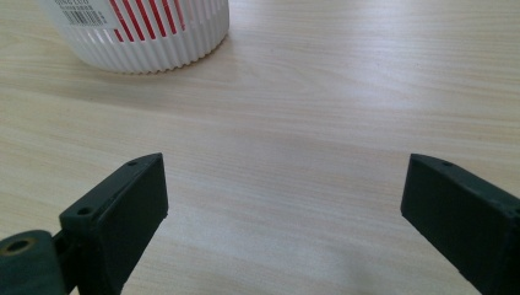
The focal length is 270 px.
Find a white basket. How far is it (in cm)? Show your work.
Position in the image: (130, 36)
Edge pixels: (63, 36), (223, 36)
Apparent size = 223 − 63 = 160 px
Actual size ≈ 12.4 cm
Depth = focal length × actual size / apparent size = 270 × 12.4 / 160 = 20.9 cm
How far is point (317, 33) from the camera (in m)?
0.25
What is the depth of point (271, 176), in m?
0.15
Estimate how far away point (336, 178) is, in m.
0.15
